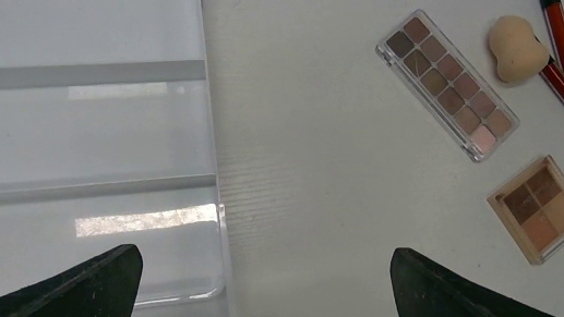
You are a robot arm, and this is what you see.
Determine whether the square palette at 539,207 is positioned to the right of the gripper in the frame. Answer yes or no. yes
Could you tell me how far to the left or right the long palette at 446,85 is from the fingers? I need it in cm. Best guess: 14.1 cm to the right.
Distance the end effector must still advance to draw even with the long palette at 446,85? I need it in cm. Still 21.8 cm.
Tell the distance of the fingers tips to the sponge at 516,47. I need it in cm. It's 30.5 cm.
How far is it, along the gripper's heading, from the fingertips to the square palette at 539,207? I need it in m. About 0.140 m, forward only.
